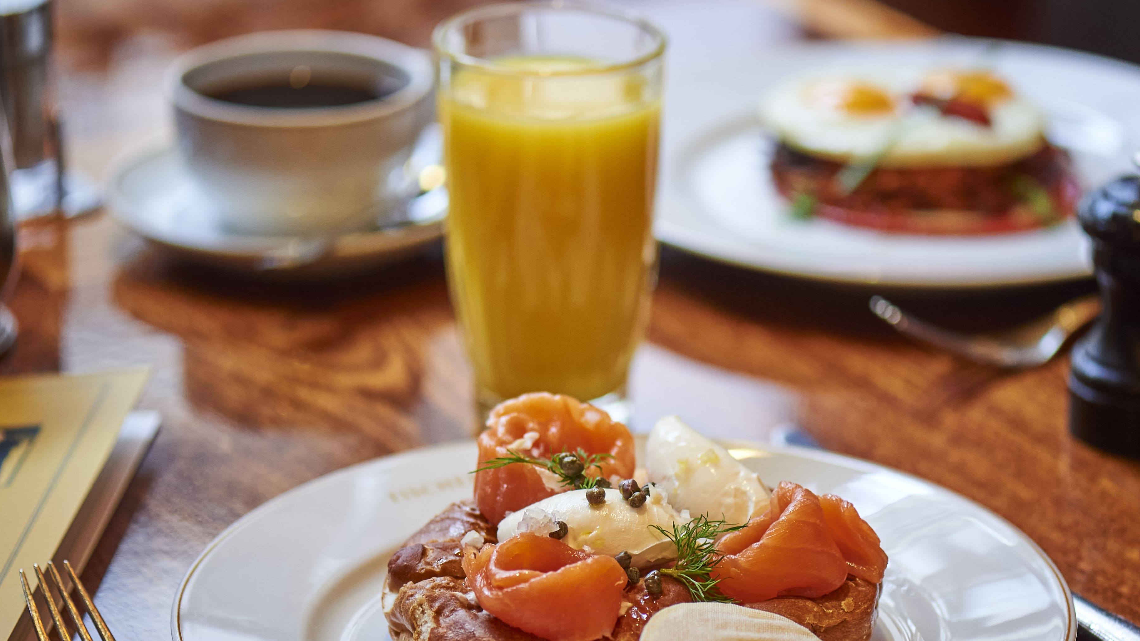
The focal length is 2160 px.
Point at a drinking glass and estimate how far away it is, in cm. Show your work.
Position in the image: (550, 193)
Edge pixels: (547, 2), (556, 392)
Size in pixels = √((556 - 547)² + (392 - 2)²) = 390 px
True size ≈ 14.4 cm
Depth = focal length · true size / size in pixels = 2160 · 14.4 / 390 = 79.8 cm
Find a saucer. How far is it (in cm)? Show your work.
Position in the image: (207, 243)
Edge pixels: (109, 205), (439, 237)
Size in pixels = √((439 - 109)² + (237 - 205)²) = 332 px
True size ≈ 14.3 cm
Depth = focal length · true size / size in pixels = 2160 · 14.3 / 332 = 93.0 cm
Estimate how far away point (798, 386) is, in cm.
84.6
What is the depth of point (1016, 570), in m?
0.66
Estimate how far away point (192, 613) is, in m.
0.64
